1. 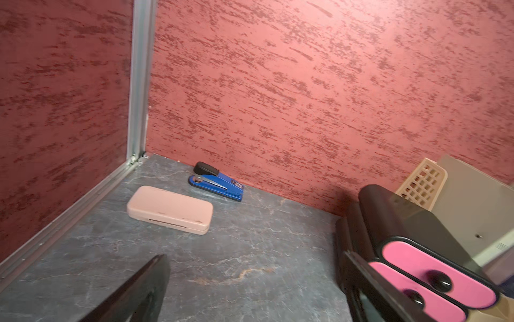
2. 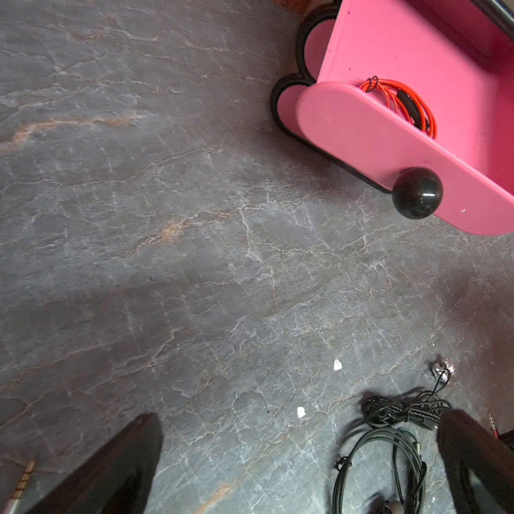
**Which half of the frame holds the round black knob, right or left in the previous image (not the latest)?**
Right.

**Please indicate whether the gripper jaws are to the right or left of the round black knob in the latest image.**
Left.

